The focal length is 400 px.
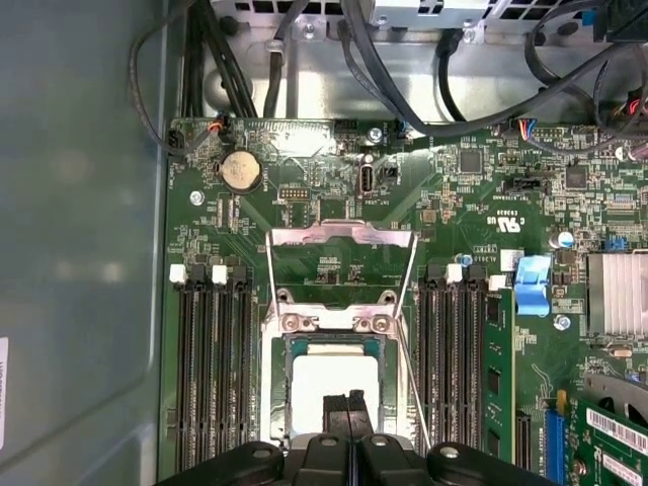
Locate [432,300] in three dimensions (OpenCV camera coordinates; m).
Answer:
(0.057, 0.027, 0.208)

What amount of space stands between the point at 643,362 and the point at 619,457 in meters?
0.073

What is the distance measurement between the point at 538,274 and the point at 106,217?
20.6cm

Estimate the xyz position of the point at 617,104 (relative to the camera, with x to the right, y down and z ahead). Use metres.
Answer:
(0.168, -0.081, 0.226)

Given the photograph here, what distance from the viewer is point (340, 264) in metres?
0.212

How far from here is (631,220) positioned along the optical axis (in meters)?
0.215

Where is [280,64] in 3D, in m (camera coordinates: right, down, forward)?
(-0.024, -0.106, 0.233)

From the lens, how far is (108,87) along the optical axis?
157 mm

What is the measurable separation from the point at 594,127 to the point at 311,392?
0.683 feet

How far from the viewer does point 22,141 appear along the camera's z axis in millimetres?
111

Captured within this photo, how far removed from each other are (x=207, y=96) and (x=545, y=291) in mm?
217

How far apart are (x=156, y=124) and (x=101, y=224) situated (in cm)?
7.1

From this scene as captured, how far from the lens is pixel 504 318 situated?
0.186 metres

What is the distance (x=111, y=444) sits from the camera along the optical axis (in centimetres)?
16.4

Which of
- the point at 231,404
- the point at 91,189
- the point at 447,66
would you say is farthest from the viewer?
the point at 447,66

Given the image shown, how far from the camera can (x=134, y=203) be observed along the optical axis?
0.181m

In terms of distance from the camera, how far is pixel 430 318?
208mm

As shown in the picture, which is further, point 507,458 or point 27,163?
point 507,458

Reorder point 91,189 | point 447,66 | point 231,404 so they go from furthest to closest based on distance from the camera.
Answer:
1. point 447,66
2. point 231,404
3. point 91,189

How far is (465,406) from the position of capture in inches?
8.09

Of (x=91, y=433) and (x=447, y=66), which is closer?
(x=91, y=433)

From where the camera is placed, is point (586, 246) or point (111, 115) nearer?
point (111, 115)
